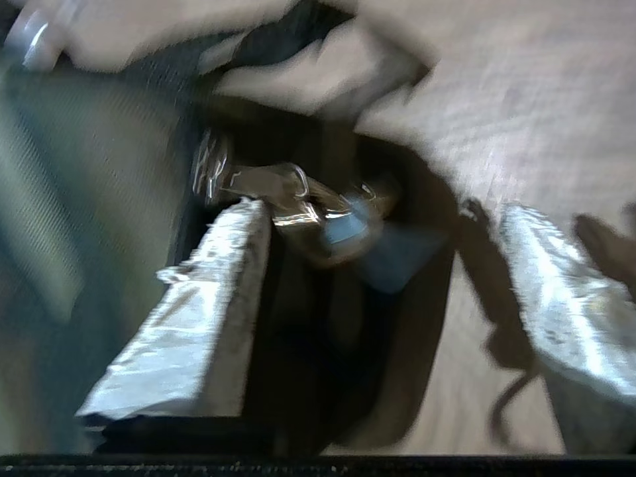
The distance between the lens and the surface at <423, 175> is 26 cm.
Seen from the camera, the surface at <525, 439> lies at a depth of 24 cm.
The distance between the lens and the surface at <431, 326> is 27 cm.
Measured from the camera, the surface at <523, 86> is 23 cm away.
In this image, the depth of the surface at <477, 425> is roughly 26 cm.
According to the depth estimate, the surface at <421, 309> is 26 cm from the camera.
